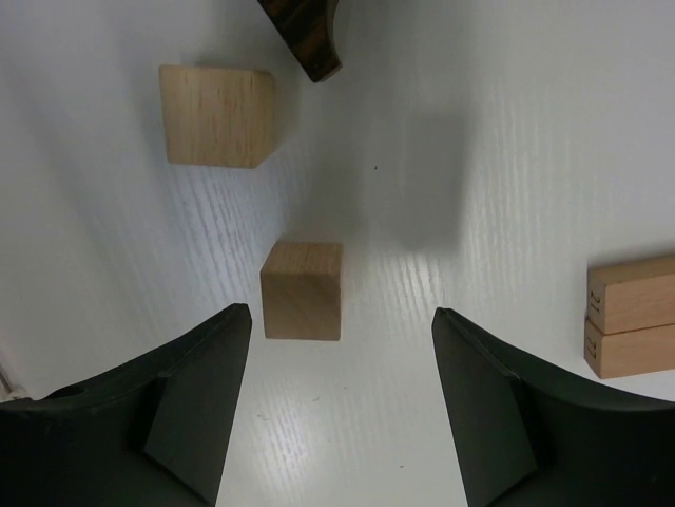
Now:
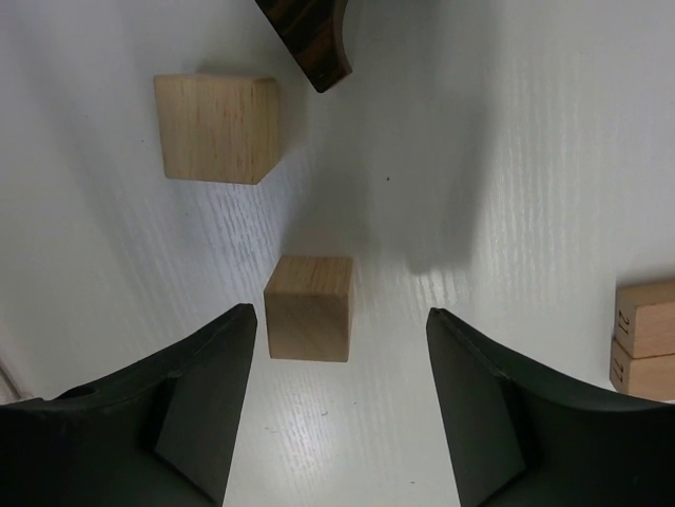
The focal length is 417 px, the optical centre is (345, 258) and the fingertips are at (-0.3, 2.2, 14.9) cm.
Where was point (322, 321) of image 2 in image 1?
[316, 300]
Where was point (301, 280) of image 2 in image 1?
[295, 262]
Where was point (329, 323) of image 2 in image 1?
[322, 302]
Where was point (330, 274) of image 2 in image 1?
[323, 256]
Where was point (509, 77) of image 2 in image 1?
[486, 75]
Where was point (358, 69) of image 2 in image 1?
[347, 64]
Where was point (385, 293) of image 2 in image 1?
[373, 277]
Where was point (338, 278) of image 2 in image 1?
[330, 259]
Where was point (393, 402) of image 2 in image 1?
[383, 385]
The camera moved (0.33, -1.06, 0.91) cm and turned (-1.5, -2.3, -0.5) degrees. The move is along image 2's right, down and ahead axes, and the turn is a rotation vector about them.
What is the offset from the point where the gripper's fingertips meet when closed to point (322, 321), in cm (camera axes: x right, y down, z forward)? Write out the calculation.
Match in image 1: (316, 300)
Lens distortion: small
Without the rotation = (316, 300) rotated by (1.5, 2.3, 0.5) degrees = (333, 289)
Parallax in y = 289 − 321 = -32 px
Pixels from centre = 289 − 258 = 31 px
Depth = (focal length × move down − pixels from centre × move ahead) / parallax = (417 × (-1.06) − 31 × 0.91) / (-32) = (-442.02 − 28.21) / (-32) = -470.23 / (-32) = 14.7 cm
Right of the camera = (x − centre x) × depth / focal length = (322 − 345) × 14.7 / 417 = -0.8 cm
Down from the camera = (y − centre y) × depth / focal length = (321 − 258) × 14.7 / 417 = 2.2 cm
From the fingertips = (right, down, depth) − fingertips = (-0.8, 2.2, 14.7) − (-0.3, 2.2, 14.9) = (-0.5, 0.0, -0.2) cm
Is that point where the fingertips would close? yes
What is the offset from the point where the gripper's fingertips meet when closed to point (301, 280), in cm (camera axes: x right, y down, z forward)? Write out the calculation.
Match in image 1: (295, 262)
Lens distortion: small
Without the rotation = (295, 262) rotated by (1.5, 2.3, 0.5) degrees = (312, 251)
Parallax in y = 251 − 280 = -29 px
Pixels from centre = 251 − 258 = -7 px
Depth = (focal length × move down − pixels from centre × move ahead) / parallax = (417 × (-1.06) − (-7) × 0.91) / (-29) = (-442.02 − (-6.37)) / (-29) = -435.65 / (-29) = 15.0 cm
Right of the camera = (x − centre x) × depth / focal length = (301 − 345) × 15.0 / 417 = -1.6 cm
Down from the camera = (y − centre y) × depth / focal length = (280 − 258) × 15.0 / 417 = 0.8 cm
From the fingertips = (right, down, depth) − fingertips = (-1.6, 0.8, 15.0) − (-0.3, 2.2, 14.9) = (-1.3, -1.4, 0.1) cm
Is that point where the fingertips would close? maybe
